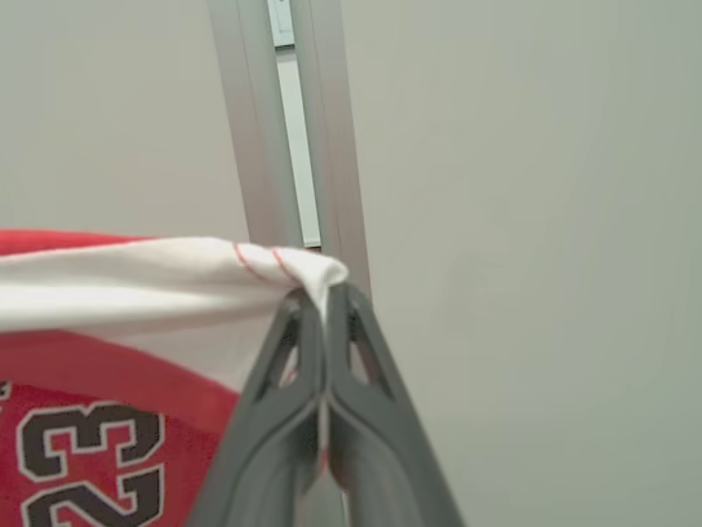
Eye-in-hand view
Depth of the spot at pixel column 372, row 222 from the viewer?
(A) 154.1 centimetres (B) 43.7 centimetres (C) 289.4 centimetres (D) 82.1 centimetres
(B) 43.7 centimetres
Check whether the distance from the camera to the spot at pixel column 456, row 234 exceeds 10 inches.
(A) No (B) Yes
(B) Yes
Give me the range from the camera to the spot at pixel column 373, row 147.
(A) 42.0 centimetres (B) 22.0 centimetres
(A) 42.0 centimetres
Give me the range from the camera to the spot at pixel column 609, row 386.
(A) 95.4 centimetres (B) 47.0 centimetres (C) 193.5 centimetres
(B) 47.0 centimetres
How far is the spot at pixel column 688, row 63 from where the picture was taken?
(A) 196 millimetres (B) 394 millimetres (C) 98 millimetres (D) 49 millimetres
(B) 394 millimetres
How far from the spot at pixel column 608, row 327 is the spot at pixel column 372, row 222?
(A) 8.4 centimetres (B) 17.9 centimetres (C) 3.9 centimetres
(B) 17.9 centimetres
